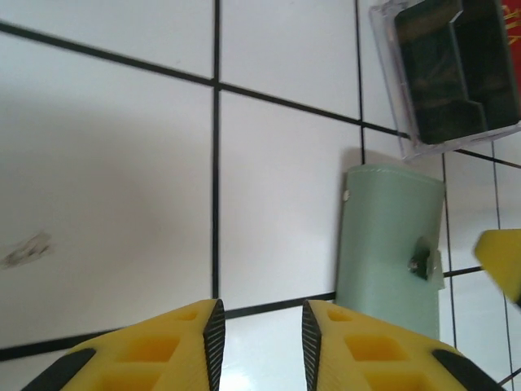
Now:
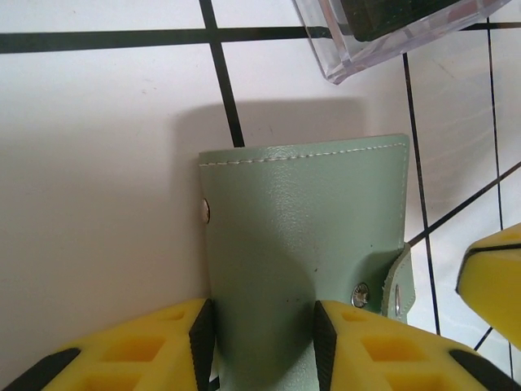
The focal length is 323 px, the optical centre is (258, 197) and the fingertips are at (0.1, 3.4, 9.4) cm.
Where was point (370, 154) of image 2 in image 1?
[425, 185]
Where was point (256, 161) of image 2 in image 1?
[375, 171]
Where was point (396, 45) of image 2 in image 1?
[443, 148]
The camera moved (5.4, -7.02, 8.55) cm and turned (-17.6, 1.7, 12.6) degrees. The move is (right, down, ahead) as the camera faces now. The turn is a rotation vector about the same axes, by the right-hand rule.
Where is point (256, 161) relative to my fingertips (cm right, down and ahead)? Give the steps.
Same point in image 1: (375, 171)
Lens distortion: small
With the camera's turn undone = (375, 171) rotated by (17.6, -1.7, -12.6) degrees = (354, 40)
Shift in y = 40 - 161 = -121 px
Pixels from centre = 40 - 197 = -157 px
Depth = (focal length * move down - pixels from centre * move ahead) / shift = (323 * (-7.02) - (-157) * 8.55) / (-121) = (-2267.46 - (-1342.35)) / (-121) = -925.11 / (-121) = 7.6 cm
Right of the camera = (x - centre x) * depth / focal length = (256 - 258) * 7.6 / 323 = 0.0 cm
Down from the camera = (y - centre y) * depth / focal length = (161 - 197) * 7.6 / 323 = -0.8 cm
Offset = (right, down, depth) - fingertips = (0.0, -0.8, 7.6) - (0.1, 3.4, 9.4) = (-0.1, -4.2, -1.8) cm
Between the fingers? no
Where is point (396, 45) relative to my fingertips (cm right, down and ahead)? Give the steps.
Same point in image 1: (443, 148)
Lens distortion: small
With the camera's turn undone = (443, 148) rotated by (17.6, -1.7, -12.6) degrees = (424, -4)
Shift in y = -4 - 45 = -49 px
Pixels from centre = -4 - 197 = -201 px
Depth = (focal length * move down - pixels from centre * move ahead) / shift = (323 * (-7.02) - (-201) * 8.55) / (-49) = (-2267.46 - (-1718.55)) / (-49) = -548.91 / (-49) = 11.2 cm
Right of the camera = (x - centre x) * depth / focal length = (396 - 258) * 11.2 / 323 = 4.8 cm
Down from the camera = (y - centre y) * depth / focal length = (45 - 197) * 11.2 / 323 = -5.3 cm
Offset = (right, down, depth) - fingertips = (4.8, -5.3, 11.2) - (0.1, 3.4, 9.4) = (4.7, -8.7, 1.8) cm
Between the fingers? no
